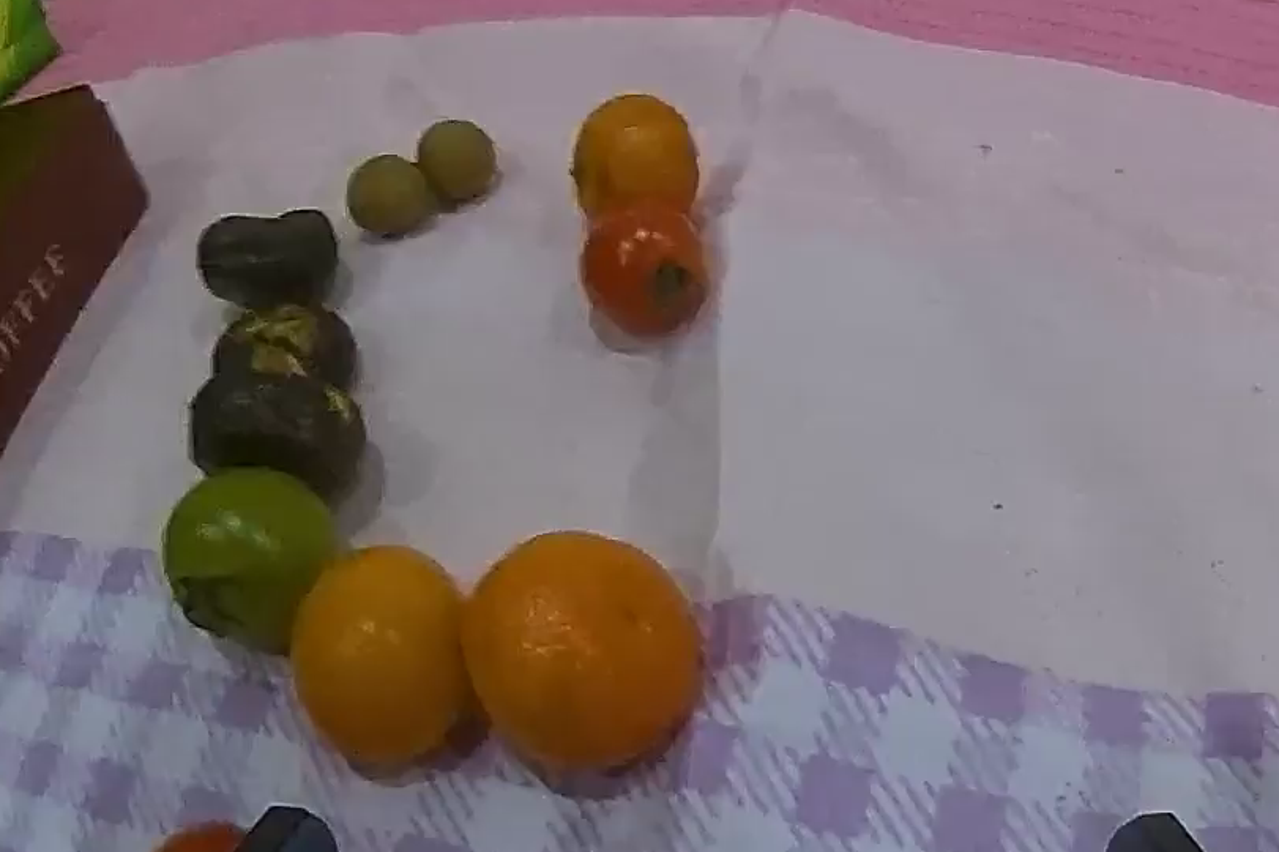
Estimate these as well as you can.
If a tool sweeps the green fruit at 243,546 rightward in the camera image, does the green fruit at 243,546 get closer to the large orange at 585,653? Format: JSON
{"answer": "yes"}
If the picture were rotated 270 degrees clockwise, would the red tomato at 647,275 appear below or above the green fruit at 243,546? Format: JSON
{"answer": "above"}
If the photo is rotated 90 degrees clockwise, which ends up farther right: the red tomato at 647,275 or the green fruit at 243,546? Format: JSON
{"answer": "the red tomato"}
